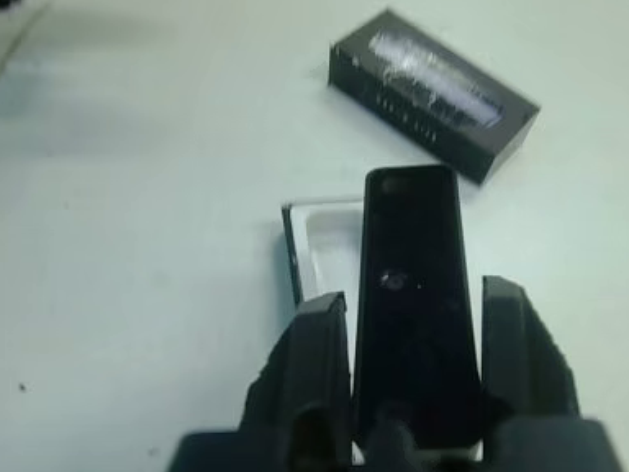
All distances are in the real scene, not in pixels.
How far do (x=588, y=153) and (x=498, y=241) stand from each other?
9.8 cm

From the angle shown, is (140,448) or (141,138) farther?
(141,138)

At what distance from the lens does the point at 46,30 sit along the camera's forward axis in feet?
1.043

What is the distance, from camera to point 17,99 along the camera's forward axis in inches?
11.35

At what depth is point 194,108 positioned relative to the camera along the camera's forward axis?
0.291 m

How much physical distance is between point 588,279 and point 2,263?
0.277 m

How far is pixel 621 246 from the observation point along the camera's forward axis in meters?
0.251

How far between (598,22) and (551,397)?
390 mm

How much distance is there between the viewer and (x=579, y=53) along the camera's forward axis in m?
0.341

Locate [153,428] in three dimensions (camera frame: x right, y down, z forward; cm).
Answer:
(-6.3, 7.6, 19.6)

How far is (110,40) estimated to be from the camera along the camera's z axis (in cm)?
31.7

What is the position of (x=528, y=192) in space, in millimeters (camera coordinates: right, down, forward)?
(122, -26, 270)

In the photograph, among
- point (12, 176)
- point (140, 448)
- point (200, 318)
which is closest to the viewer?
point (140, 448)

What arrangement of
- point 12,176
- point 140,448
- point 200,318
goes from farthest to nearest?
point 12,176, point 200,318, point 140,448

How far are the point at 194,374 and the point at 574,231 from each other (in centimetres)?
20.9

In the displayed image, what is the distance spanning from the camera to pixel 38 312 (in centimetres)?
22.3

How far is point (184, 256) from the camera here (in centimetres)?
24.0

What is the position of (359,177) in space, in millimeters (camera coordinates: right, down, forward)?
(25, -31, 271)

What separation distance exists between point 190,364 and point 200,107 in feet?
0.480

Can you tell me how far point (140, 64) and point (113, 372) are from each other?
0.583 feet

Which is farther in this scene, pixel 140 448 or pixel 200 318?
pixel 200 318

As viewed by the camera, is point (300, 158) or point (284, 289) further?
point (300, 158)

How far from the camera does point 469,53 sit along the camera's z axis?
33.3cm
